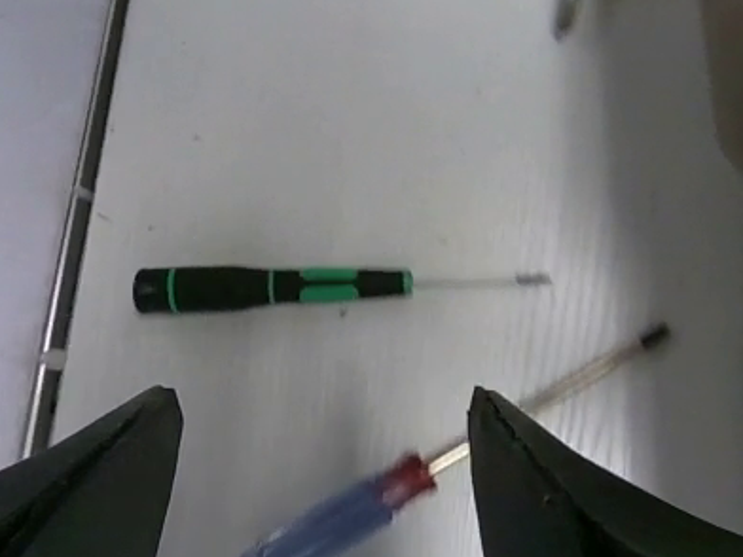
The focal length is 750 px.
> Would pushing the metal rail at pixel (90,182) to the right, as seen from the camera, move it toward the slim dark-handled screwdriver at pixel (260,288)?
yes
> Were the metal rail at pixel (90,182) moved across to the gripper's other side, would it appear right of the gripper in the image?
yes
